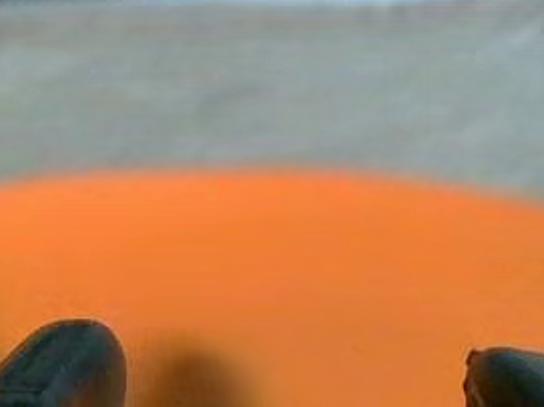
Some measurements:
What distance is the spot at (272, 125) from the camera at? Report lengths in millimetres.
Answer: Depth: 242 millimetres.
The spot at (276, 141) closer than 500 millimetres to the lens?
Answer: Yes
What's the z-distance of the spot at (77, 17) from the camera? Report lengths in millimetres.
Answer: It's about 287 millimetres away.
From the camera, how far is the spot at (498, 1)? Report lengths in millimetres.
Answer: Around 302 millimetres.
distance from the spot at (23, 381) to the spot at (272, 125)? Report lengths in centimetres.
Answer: Somewhere around 17.1 centimetres.
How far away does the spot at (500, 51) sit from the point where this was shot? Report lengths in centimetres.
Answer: Around 27.8 centimetres.
